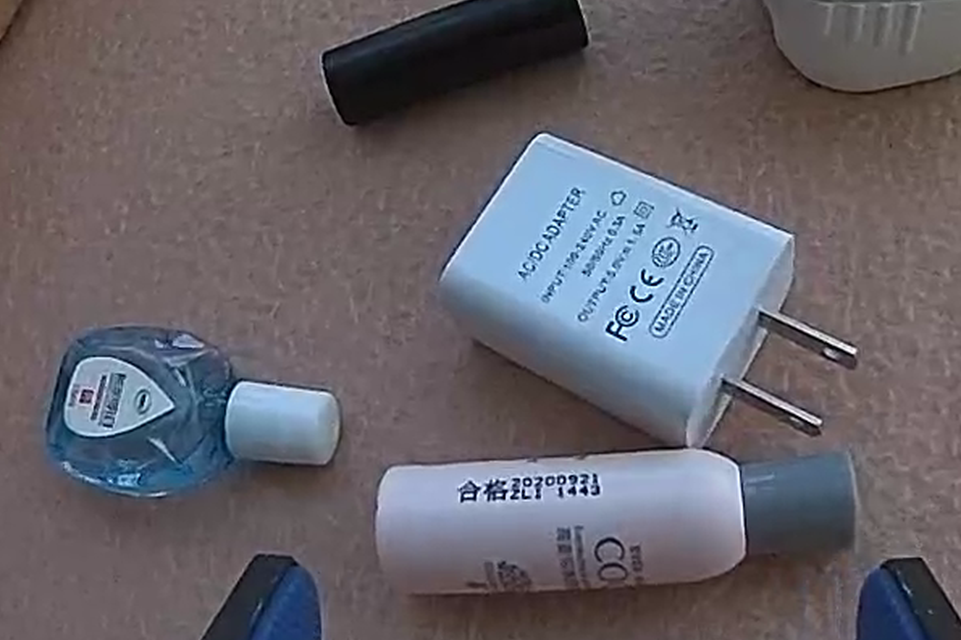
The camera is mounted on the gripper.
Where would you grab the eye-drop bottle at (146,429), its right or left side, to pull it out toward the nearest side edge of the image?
Left
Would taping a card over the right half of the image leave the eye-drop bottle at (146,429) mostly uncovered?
Yes
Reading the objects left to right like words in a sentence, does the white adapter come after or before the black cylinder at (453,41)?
After
